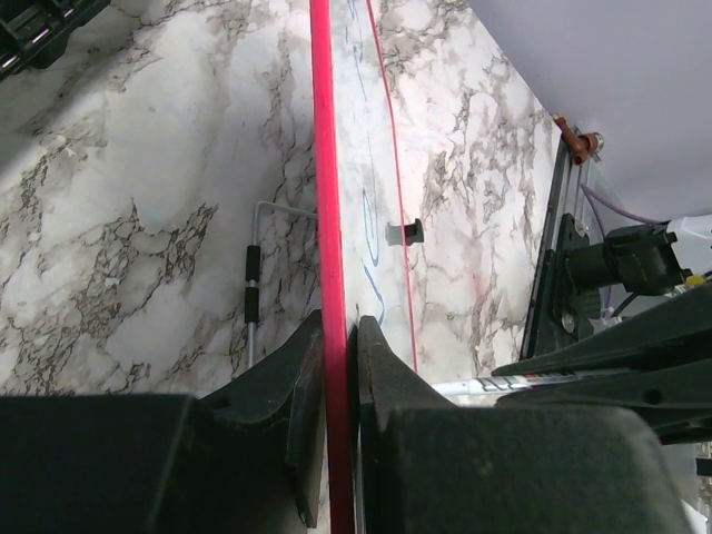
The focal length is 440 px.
Depth to the surface at (x=642, y=335), please.
(A) 75.0cm (B) 22.2cm (C) 138.0cm (D) 40.8cm
(B)
What depth does the camera see the surface at (x=91, y=73) at?
(A) 126.1cm (B) 14.0cm (C) 29.1cm (D) 60.6cm
(C)
closer to camera: the surface at (x=177, y=283) or the surface at (x=569, y=105)?
(A) the surface at (x=569, y=105) (B) the surface at (x=177, y=283)
(B)
